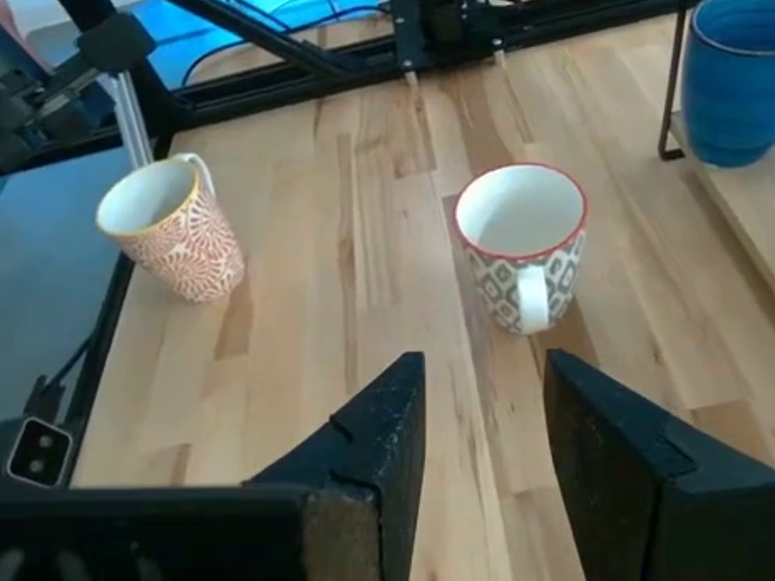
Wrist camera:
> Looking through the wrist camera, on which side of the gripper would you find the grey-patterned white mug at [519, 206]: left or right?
Right
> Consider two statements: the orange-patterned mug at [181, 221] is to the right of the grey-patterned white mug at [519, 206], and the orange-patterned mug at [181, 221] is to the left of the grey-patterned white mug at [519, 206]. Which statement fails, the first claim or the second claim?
The first claim
